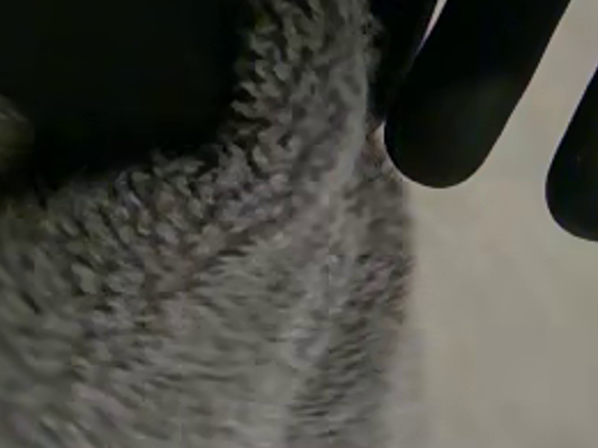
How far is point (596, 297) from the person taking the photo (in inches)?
24.96

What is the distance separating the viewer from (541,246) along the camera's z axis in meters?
0.661

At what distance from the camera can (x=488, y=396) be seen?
64.8 cm

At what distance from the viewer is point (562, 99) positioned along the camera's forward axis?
2.249 ft

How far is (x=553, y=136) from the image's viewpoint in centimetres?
68.0

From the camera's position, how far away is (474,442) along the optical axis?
2.111 ft

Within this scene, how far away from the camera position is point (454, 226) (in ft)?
2.282

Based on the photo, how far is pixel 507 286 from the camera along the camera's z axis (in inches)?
26.14

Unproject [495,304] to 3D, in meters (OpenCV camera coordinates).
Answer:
(0.145, 0.059, 0.665)

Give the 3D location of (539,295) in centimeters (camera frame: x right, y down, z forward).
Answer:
(17.4, 5.2, 65.2)

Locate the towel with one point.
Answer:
(54,446)
